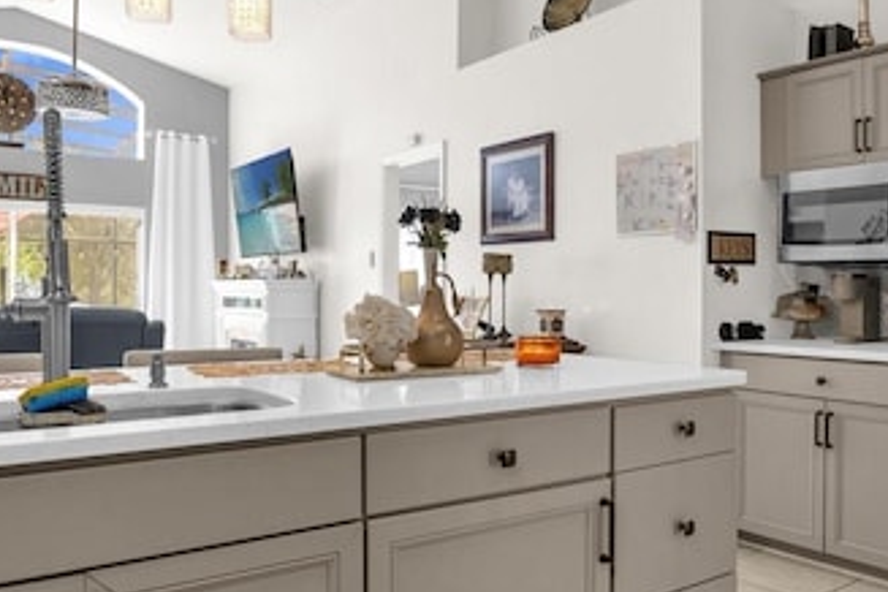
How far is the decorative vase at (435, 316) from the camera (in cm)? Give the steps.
Edge pixels: (438, 250), (419, 368)
Actual size ≈ 29.9 cm
Apparent size = √((438 - 419)² + (368 - 250)²) = 120 px
Focal length ≈ 810 px
Depth = focal length × actual size / apparent size = 810 × 29.9 / 120 = 201.8 cm
